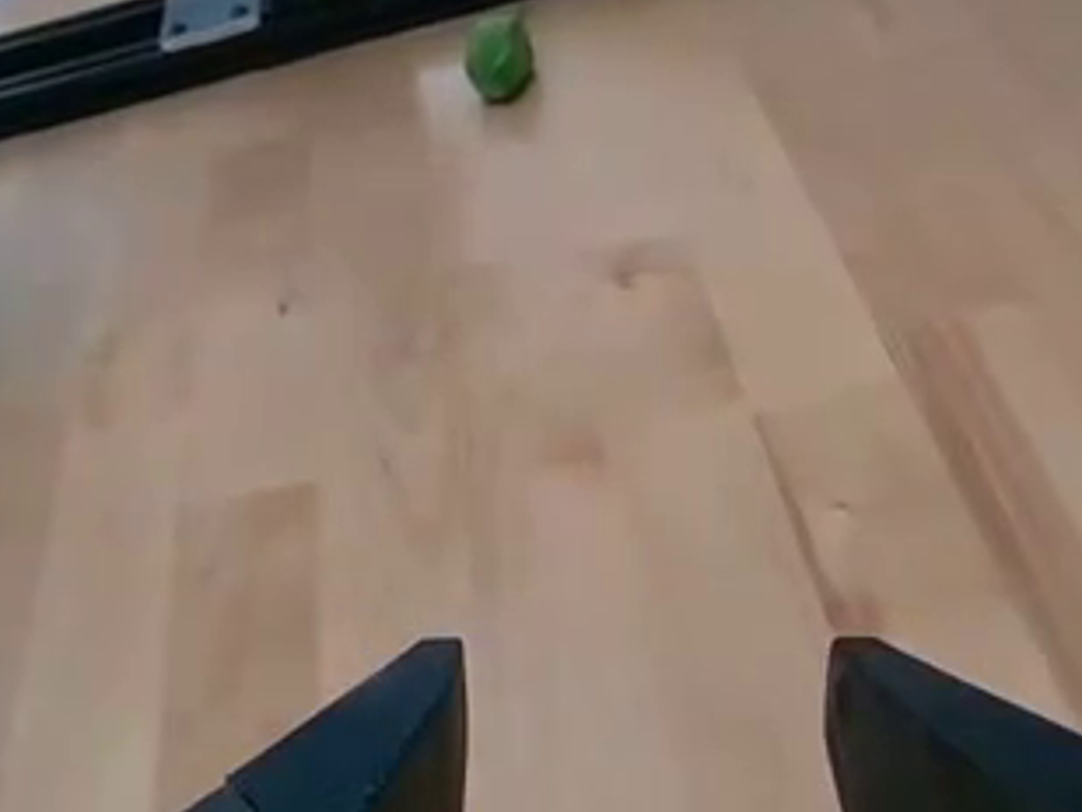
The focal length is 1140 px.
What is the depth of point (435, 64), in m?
0.52
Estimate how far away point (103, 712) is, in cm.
32.7
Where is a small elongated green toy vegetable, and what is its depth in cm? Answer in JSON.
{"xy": [495, 61], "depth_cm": 47.7}
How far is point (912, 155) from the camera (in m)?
0.41
